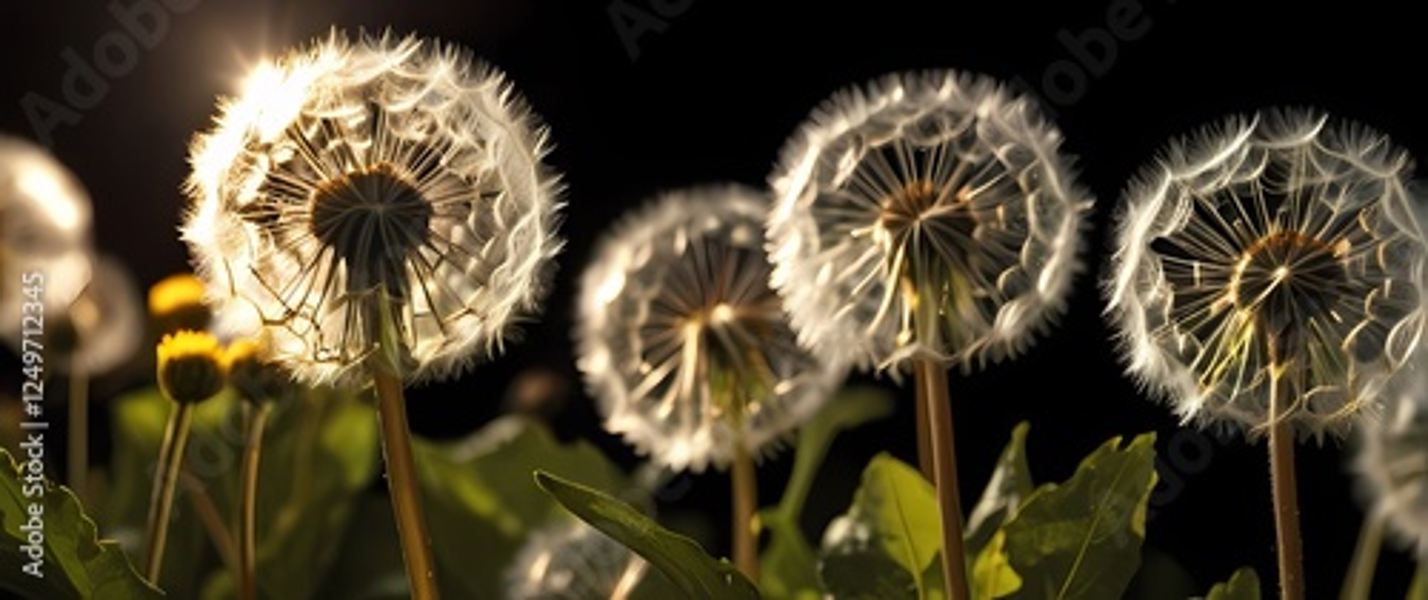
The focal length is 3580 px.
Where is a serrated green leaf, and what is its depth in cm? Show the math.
Position in the image: (1001, 492)
Edge pixels: (972, 555), (1029, 427)
Apparent size = √((1029 - 972)² + (555 - 427)²) = 140 px
Physical size ≈ 1.9 cm
Depth = focal length × physical size / apparent size = 3580 × 1.9 / 140 = 48.6 cm
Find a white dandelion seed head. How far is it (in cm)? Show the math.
Position in the image: (372, 207)
Edge pixels: (187, 215), (561, 198)
Apparent size = √((561 - 187)² + (215 - 198)²) = 374 px
Physical size ≈ 4.4 cm
Depth = focal length × physical size / apparent size = 3580 × 4.4 / 374 = 42.1 cm
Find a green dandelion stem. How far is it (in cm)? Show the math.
Position in the image: (167, 487)
Edge pixels: (149, 581), (184, 404)
Apparent size = √((184 - 149)² + (581 - 404)²) = 180 px
Physical size ≈ 2.2 cm
Depth = focal length × physical size / apparent size = 3580 × 2.2 / 180 = 43.8 cm
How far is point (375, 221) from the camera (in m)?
0.413
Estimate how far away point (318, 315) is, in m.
0.419
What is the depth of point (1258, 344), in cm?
41.5
